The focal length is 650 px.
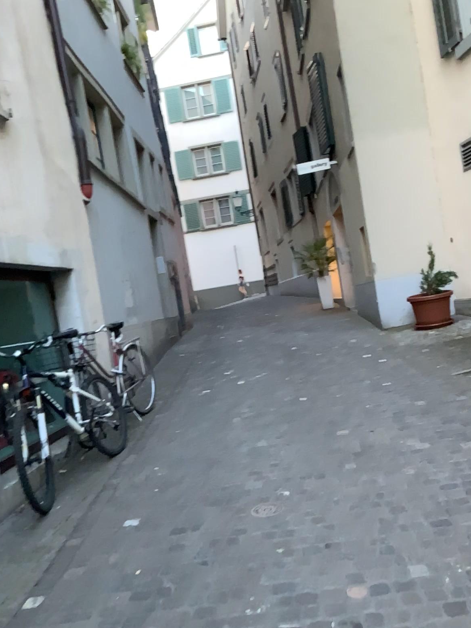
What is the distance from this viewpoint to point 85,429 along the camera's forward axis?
4818 mm

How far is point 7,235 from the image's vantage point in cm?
456

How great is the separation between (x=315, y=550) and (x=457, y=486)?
0.94 m

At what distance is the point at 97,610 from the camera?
8.88ft

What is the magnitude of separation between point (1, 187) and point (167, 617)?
319 centimetres

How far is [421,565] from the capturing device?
2657mm

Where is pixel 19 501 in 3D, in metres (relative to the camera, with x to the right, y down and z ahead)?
(-1.34, 1.16, 4.02)

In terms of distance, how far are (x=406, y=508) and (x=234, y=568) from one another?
0.95 m

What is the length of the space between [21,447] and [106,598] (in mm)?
1348

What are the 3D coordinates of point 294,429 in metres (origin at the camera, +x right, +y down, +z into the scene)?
(0.45, 0.88, 4.91)

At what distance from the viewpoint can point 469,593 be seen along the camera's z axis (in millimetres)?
2412

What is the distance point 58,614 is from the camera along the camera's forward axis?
8.97 ft

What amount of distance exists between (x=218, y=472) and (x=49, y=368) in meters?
1.32

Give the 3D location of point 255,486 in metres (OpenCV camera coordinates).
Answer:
(0.12, 1.03, 3.84)

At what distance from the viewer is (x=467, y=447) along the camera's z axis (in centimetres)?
393

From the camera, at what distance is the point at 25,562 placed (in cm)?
328

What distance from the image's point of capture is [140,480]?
4.29m
